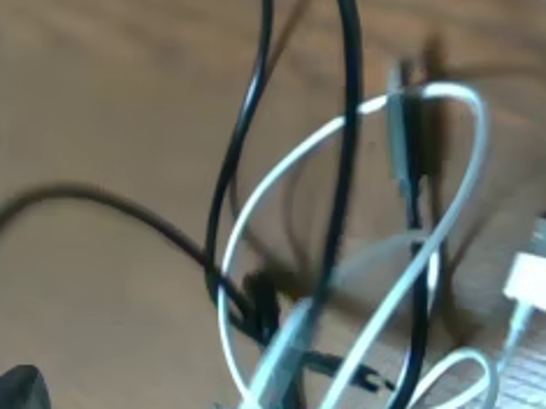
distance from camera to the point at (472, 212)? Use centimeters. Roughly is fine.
24 centimeters
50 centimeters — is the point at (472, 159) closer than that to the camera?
Yes
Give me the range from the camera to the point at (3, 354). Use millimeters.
432 millimeters
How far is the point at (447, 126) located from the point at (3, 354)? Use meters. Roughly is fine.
0.30 meters
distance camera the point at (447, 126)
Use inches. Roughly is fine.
10 inches
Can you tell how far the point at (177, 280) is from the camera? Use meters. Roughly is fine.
0.34 meters
